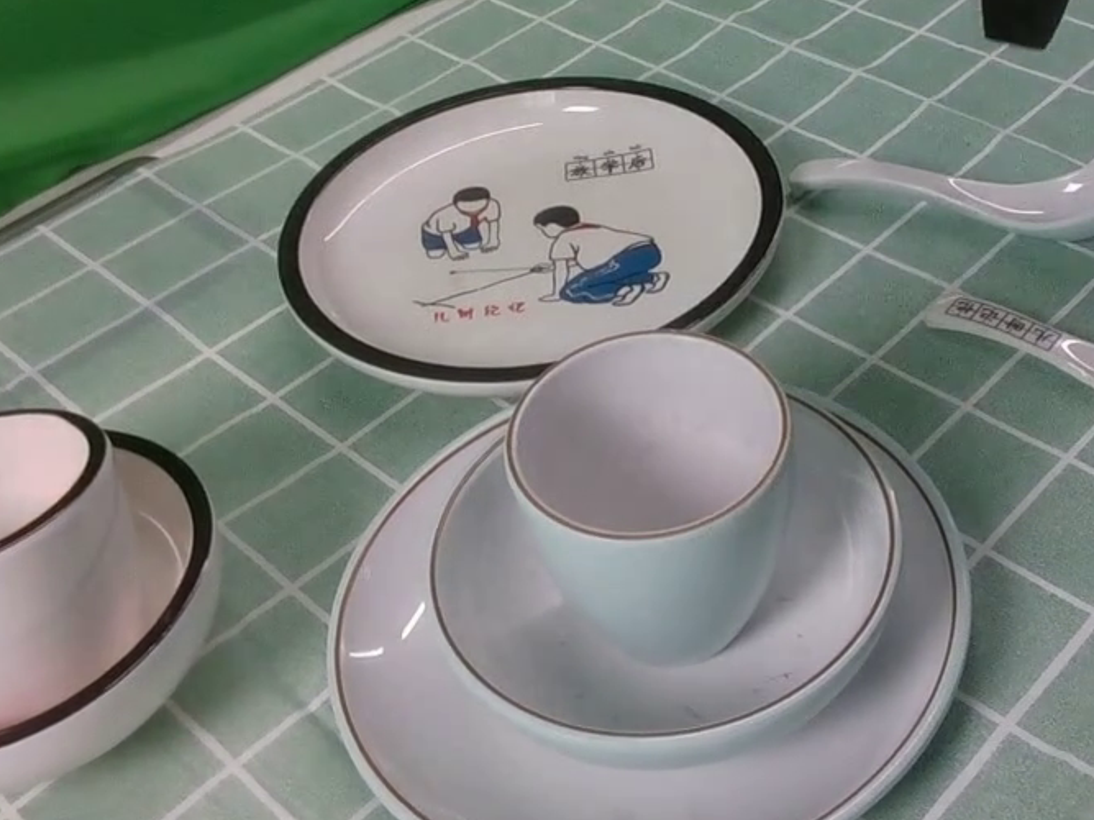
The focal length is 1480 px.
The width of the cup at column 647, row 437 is 67 millimeters.
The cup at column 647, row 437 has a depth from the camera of 405 millimeters.
